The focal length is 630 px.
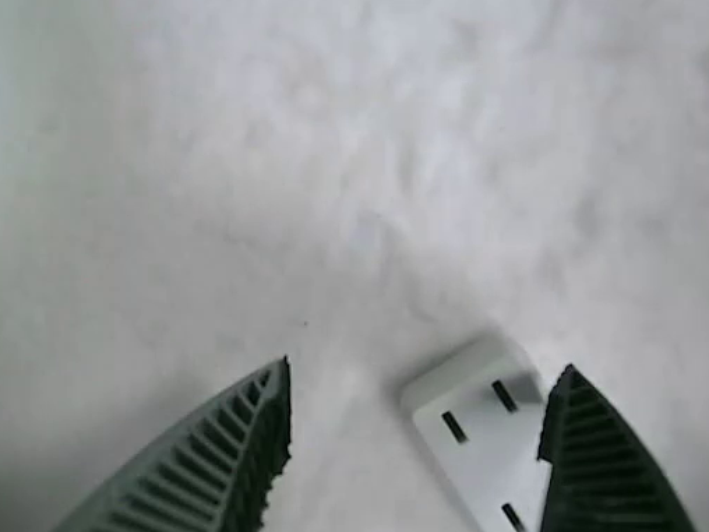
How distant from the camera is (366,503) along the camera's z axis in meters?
0.15

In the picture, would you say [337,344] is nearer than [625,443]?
No

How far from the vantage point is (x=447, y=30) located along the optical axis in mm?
156

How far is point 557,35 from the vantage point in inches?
6.07

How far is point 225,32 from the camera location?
0.528 feet

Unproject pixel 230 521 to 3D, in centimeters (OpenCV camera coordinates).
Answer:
(-1.8, 3.6, 8.9)

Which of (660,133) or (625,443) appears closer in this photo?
(625,443)

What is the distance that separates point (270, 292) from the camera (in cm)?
15.7

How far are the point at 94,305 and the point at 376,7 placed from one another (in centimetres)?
10.4

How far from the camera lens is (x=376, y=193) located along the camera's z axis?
15.6 centimetres

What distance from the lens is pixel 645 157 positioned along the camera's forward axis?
0.15 metres

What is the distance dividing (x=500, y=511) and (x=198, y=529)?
0.08m

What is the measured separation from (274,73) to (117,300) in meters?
0.07

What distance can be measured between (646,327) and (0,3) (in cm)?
18.4

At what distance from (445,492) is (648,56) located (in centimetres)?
11.4

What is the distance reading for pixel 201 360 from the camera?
0.16 metres

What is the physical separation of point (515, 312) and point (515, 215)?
0.076ft

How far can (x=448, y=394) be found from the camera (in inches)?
5.95

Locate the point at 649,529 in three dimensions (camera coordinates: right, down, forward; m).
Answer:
(0.039, 0.035, 0.085)

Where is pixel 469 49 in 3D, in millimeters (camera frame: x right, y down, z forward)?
(28, -53, 156)
